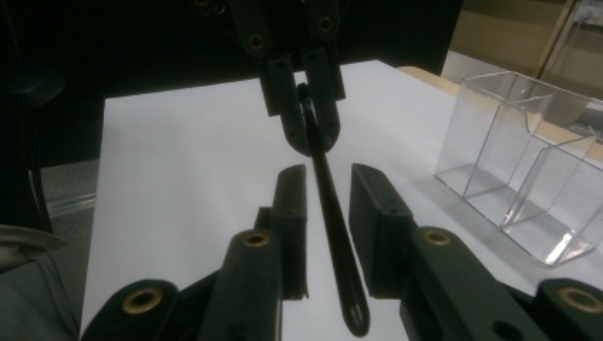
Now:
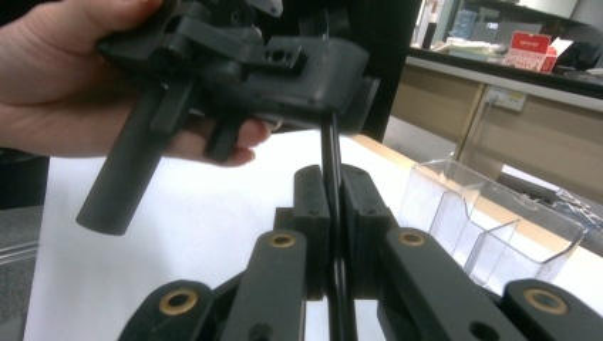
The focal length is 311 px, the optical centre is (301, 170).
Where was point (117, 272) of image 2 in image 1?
[163, 198]
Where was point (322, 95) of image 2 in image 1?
moved
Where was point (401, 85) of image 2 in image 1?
[464, 13]
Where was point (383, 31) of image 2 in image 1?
out of view
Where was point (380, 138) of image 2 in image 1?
[437, 71]
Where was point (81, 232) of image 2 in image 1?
[132, 165]
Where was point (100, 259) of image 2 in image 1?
[148, 187]
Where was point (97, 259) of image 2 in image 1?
[146, 187]
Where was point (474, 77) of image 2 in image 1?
out of view
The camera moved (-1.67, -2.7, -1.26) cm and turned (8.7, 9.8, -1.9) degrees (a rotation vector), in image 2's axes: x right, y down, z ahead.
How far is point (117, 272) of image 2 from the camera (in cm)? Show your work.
Match in image 1: (163, 198)
Lens distortion: small
With the camera's turn undone = (163, 198) rotated by (-8.7, -9.8, 1.9) degrees = (87, 246)
Parallax in x = 87 - 117 = -30 px
Pixels from centre = 87 - 301 = -214 px
Depth = (focal length * move right - pixels from centre * move ahead) / parallax = (311 * (-1.67) - (-214) * (-1.26)) / (-30) = (-519.37 - 269.64) / (-30) = -789.01 / (-30) = 26.3 cm
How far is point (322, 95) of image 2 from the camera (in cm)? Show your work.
Match in image 1: it moved, so can't triangulate
Depth ≈ 10.8 cm
